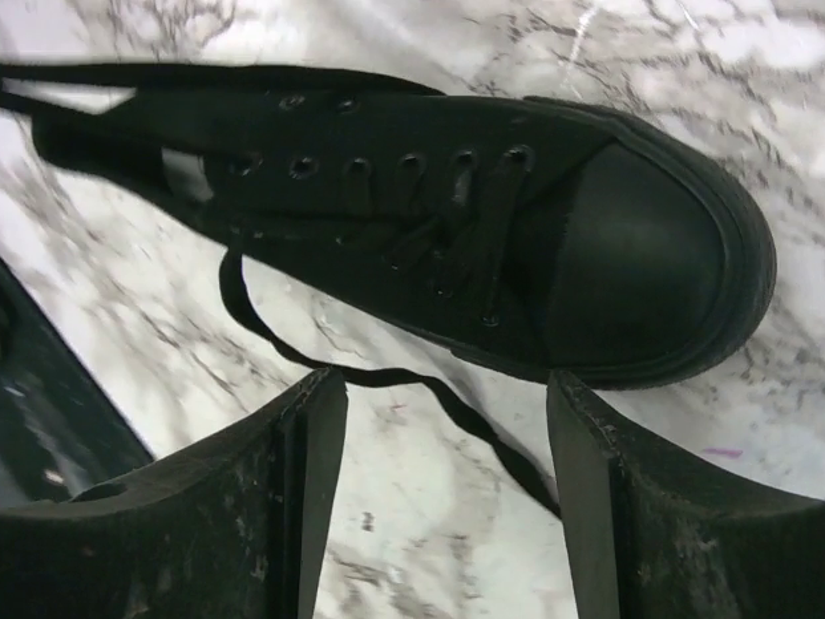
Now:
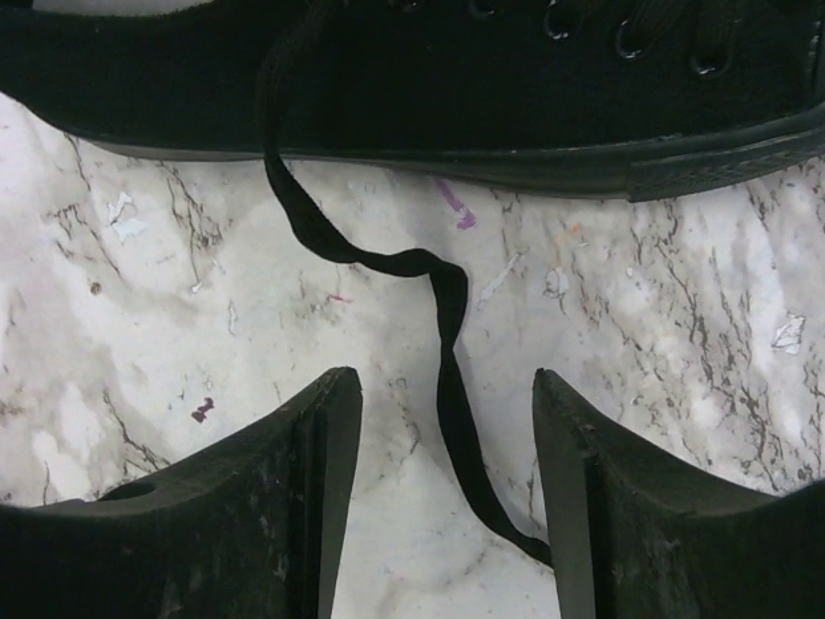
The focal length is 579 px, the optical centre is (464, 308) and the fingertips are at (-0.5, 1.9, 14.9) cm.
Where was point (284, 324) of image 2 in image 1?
[379, 440]
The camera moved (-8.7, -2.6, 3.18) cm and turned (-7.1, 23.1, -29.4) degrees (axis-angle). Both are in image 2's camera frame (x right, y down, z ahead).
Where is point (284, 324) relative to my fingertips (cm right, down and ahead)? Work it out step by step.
In image 1: (379, 440)
Lens distortion: small
With the camera's turn undone = (379, 440) rotated by (7.1, -23.1, 29.4) degrees = (77, 252)
Parallax in x = 77 - 284 = -207 px
Pixels from centre = 77 - 464 = -387 px
Depth = (focal length × move right - pixels from centre × move ahead) / parallax = (579 × (-8.7) - (-387) × 3.18) / (-207) = (-5037.3 - (-1230.66)) / (-207) = -3806.64 / (-207) = 18.4 cm
Right of the camera = (x - centre x) × depth / focal length = (284 - 464) × 18.4 / 579 = -5.7 cm
Down from the camera = (y - centre y) × depth / focal length = (324 - 308) × 18.4 / 579 = 0.5 cm
From the fingertips = (right, down, depth) - fingertips = (-5.7, 0.5, 18.4) - (-0.5, 1.9, 14.9) = (-5.2, -1.4, 3.5) cm
Would closing now pinch that exact spot? no
